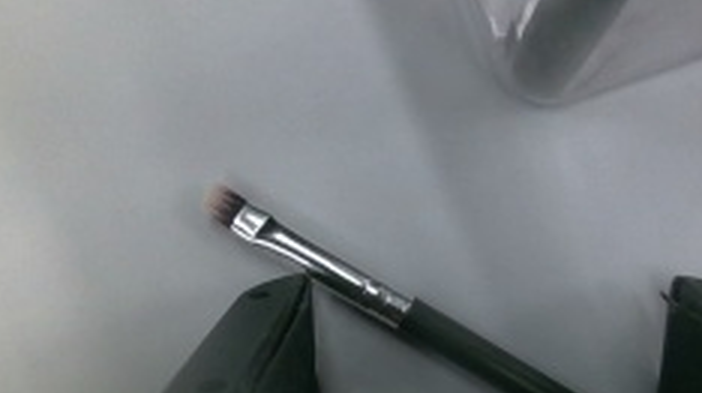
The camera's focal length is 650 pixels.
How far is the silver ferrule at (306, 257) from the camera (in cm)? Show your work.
Physical span ≈ 3.1 cm
Edge pixels: (239, 217), (404, 315)
Apparent span = sqrt((404 - 239)^2 + (315 - 217)^2) = 192 px
Depth = focal length * physical span / apparent span = 650 * 3.1 / 192 = 10.5 cm
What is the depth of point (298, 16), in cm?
10.4
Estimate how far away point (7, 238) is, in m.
0.106
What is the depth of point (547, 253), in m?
0.106
